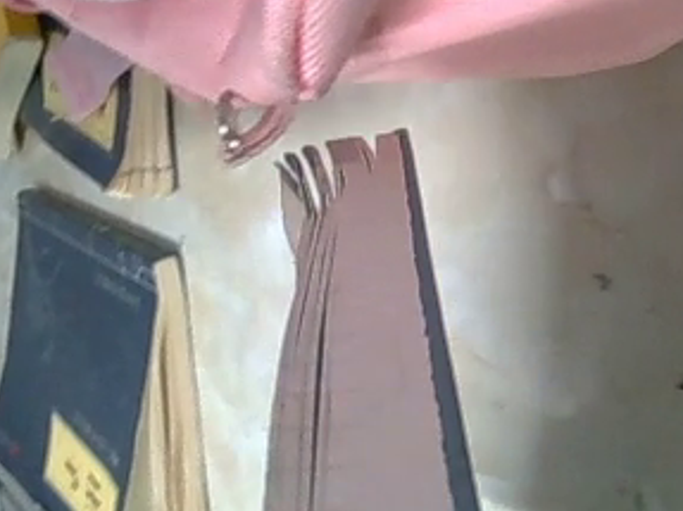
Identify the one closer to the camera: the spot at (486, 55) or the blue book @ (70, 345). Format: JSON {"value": "spot at (486, 55)"}
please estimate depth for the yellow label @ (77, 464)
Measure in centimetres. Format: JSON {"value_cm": 38.0}
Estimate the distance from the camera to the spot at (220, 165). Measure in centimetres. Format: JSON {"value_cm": 27.7}
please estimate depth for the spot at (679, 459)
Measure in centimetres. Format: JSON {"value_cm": 14.4}
